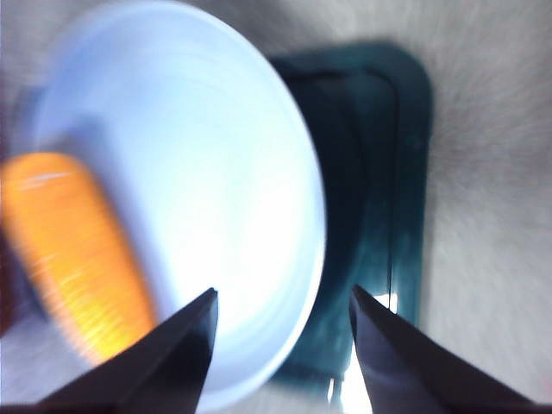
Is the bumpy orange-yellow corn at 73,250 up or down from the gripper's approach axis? Down
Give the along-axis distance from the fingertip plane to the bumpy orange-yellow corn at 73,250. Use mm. 76 mm
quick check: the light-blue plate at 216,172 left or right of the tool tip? Left
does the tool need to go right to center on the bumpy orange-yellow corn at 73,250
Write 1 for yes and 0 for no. 0
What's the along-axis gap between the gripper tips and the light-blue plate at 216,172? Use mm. 86 mm
